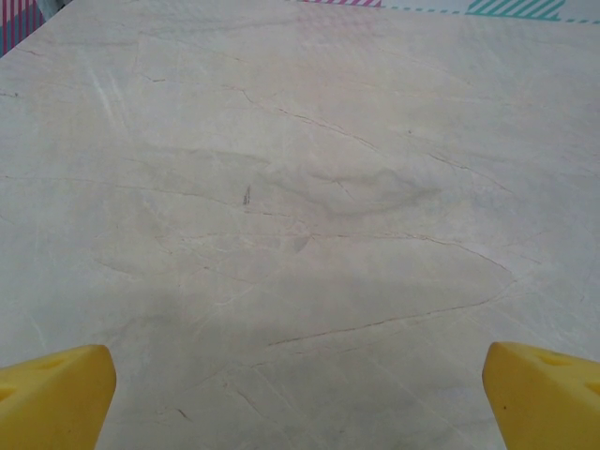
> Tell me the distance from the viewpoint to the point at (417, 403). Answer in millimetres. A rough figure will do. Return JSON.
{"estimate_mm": 137}
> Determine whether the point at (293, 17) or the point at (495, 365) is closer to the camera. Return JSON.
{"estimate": "point at (495, 365)"}
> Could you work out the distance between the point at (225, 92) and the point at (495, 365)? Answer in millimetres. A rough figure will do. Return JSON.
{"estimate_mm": 235}
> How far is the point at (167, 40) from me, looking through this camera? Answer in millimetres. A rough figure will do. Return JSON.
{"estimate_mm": 304}
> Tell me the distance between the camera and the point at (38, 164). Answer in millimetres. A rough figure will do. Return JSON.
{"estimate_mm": 212}
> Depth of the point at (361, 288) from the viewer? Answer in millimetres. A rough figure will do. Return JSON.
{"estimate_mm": 167}
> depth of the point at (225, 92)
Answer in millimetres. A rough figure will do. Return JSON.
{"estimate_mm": 260}
